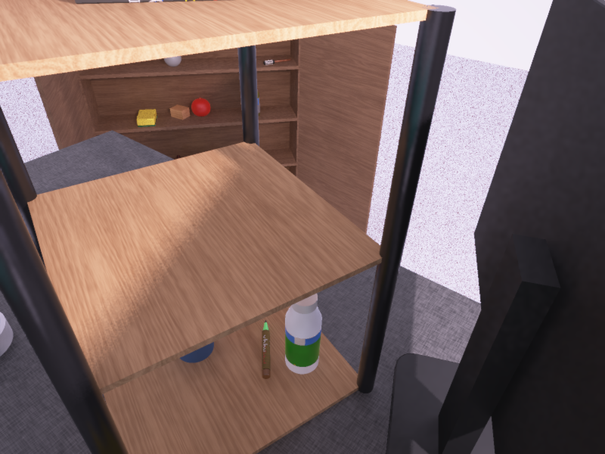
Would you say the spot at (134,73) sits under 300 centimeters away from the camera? yes
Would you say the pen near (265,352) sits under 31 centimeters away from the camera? no
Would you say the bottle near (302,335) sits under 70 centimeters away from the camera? yes
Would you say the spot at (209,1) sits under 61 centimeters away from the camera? yes
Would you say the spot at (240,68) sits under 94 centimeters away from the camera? yes
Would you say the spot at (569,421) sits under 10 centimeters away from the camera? no
